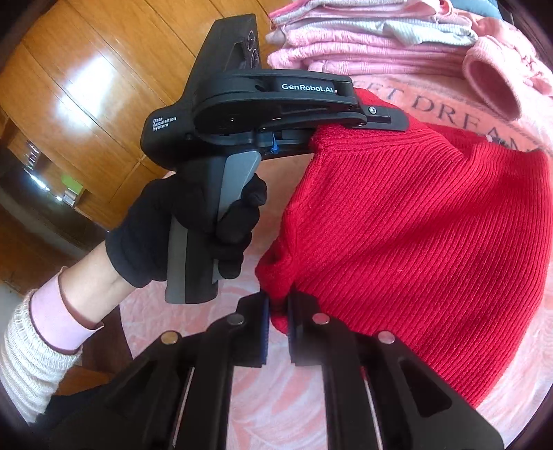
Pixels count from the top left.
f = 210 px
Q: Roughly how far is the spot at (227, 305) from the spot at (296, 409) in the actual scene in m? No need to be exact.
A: 0.13 meters
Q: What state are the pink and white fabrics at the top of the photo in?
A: They are folded and stacked in a pile.
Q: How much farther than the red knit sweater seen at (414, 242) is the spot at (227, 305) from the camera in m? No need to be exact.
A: 0.11 meters
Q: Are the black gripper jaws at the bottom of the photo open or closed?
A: They are slightly open, with a narrow gap between the tips.
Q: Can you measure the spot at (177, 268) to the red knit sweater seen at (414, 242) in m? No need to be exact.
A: 0.16 meters
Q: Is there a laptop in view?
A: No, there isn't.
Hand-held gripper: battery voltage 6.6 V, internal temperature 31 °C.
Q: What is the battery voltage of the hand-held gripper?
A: The battery voltage is 6.6 V.
